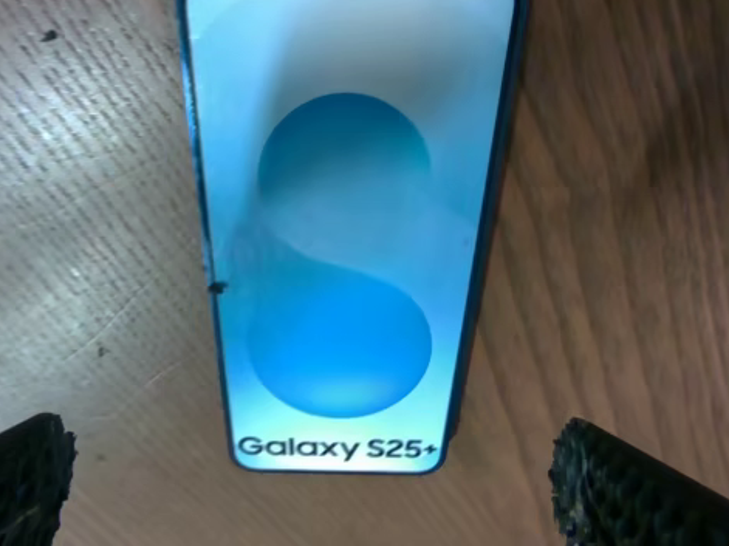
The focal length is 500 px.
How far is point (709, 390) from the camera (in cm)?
17.4
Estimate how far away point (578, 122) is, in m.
0.130
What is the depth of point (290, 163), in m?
0.127
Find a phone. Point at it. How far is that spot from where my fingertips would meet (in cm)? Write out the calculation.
Where the fingertips would meet: pixel (311, 446), depth ≈ 9.5 cm
Phone: pixel (352, 81), depth ≈ 11.8 cm
Forward = object depth - fingertip depth = 11.8 - 9.5 = 2.3 cm
Right of the fingertips ≈ 0.9 cm
Down from the fingertips ≈ -7.8 cm
Distance = sqrt(forward^2 + right^2 + down^2) = sqrt(2.3^2 + 0.9^2 + (-7.8)^2) = 8.2 cm
